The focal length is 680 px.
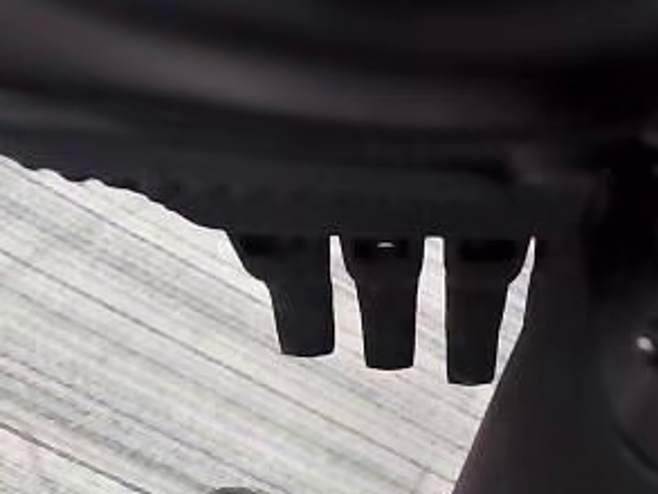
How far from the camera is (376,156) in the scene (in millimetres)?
58

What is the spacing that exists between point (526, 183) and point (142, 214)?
632 mm

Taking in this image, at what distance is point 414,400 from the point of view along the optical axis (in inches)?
24.08

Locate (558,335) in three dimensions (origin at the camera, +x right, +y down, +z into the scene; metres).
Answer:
(0.022, 0.009, 0.063)

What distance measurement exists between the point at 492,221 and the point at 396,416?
22.18 inches

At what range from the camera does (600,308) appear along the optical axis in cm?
5.8

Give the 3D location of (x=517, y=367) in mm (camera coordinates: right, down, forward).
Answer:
(20, 13, 70)

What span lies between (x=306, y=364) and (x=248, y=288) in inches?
3.48

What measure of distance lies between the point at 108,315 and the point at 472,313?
54.5 cm

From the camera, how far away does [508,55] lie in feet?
0.158

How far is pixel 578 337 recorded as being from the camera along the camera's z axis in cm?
6.0

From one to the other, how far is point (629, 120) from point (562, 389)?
26mm

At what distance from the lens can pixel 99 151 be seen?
0.067 meters

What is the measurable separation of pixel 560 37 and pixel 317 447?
58.5 cm

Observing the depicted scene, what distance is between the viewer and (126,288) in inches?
25.33

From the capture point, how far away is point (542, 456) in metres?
0.063

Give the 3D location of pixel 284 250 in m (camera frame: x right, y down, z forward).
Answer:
(-0.007, 0.001, 0.117)

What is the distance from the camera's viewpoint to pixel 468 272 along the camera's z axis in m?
0.126
